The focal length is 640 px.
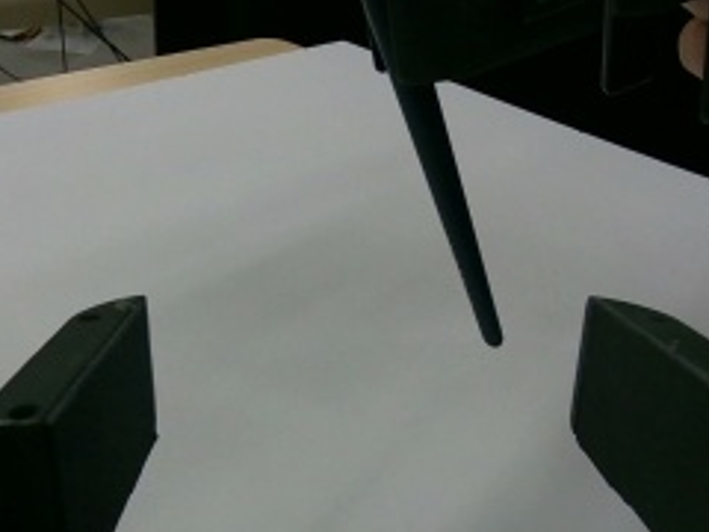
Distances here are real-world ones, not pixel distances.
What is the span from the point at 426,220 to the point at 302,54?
0.290 meters

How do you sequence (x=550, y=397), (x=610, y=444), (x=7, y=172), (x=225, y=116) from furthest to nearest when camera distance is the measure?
(x=225, y=116), (x=7, y=172), (x=550, y=397), (x=610, y=444)

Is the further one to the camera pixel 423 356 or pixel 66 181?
pixel 66 181

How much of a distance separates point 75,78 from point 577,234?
408 mm

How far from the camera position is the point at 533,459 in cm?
23.7

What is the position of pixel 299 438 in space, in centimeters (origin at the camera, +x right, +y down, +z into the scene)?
(-2.0, 6.2, 22.7)

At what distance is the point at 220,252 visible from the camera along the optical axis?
1.030 feet

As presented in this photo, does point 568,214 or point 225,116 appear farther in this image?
point 225,116

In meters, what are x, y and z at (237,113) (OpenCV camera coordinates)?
(-0.084, -0.108, 0.456)

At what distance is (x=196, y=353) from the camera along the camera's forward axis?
25.3cm

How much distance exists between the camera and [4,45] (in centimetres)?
214.7

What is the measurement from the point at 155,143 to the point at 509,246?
224mm

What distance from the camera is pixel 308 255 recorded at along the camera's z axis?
1.062ft

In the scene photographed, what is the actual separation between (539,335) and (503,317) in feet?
0.059

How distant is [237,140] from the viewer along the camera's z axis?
0.423 m

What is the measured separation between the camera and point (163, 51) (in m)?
1.463

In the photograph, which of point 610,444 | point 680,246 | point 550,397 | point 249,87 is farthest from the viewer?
point 249,87

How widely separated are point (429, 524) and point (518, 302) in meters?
0.141

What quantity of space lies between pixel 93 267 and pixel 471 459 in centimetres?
18.5

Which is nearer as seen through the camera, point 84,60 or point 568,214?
point 568,214

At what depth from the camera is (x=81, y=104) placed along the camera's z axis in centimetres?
43.2

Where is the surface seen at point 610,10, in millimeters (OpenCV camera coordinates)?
(47, -47, 123)

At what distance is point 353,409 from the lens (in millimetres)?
243
